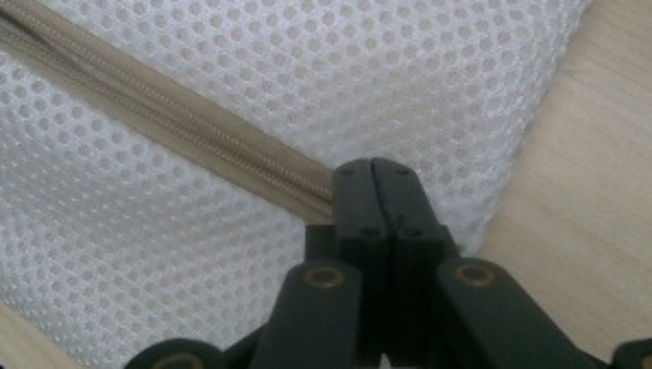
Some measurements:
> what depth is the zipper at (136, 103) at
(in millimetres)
125 millimetres
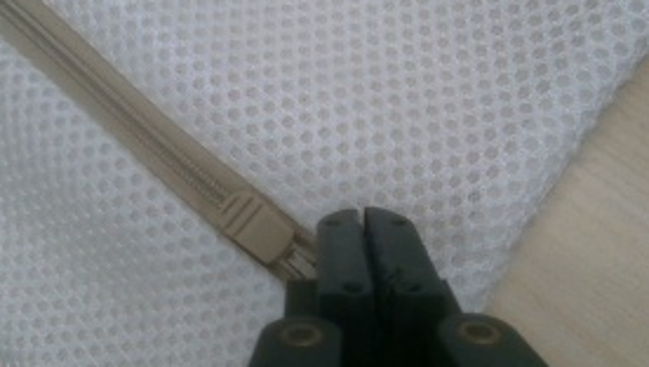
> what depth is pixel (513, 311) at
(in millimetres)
105 millimetres
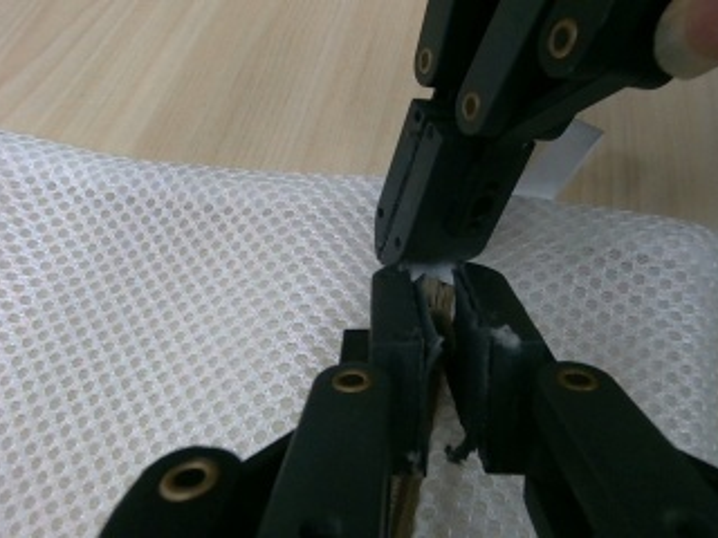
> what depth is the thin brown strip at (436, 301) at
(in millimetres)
97 millimetres
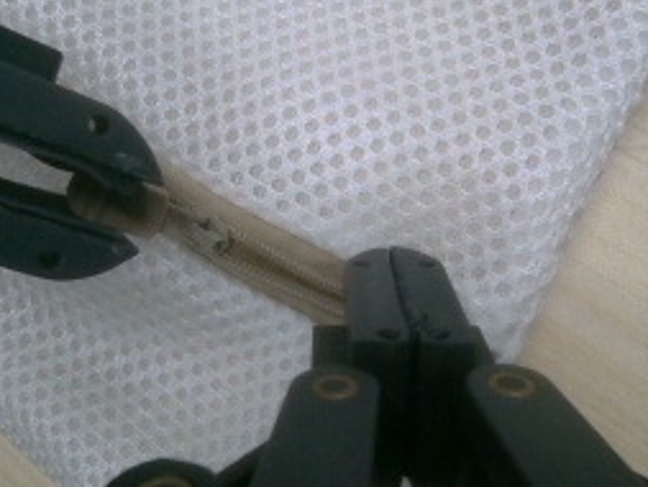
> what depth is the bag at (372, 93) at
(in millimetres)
120 millimetres
